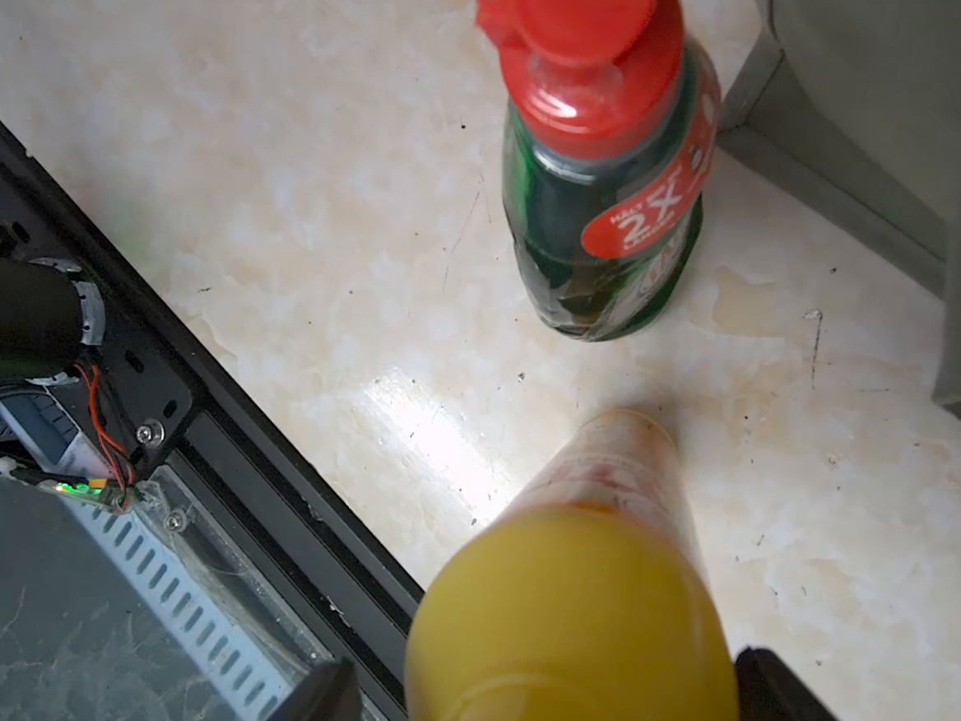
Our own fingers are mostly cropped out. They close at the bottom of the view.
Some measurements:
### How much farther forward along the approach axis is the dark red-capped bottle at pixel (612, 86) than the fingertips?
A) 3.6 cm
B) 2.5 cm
A) 3.6 cm

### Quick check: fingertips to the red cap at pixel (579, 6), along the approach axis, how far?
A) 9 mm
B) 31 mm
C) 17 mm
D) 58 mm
B) 31 mm

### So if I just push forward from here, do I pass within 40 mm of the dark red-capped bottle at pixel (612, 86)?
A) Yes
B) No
B) No

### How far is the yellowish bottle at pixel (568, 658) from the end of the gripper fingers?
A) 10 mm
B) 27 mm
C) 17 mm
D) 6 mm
B) 27 mm

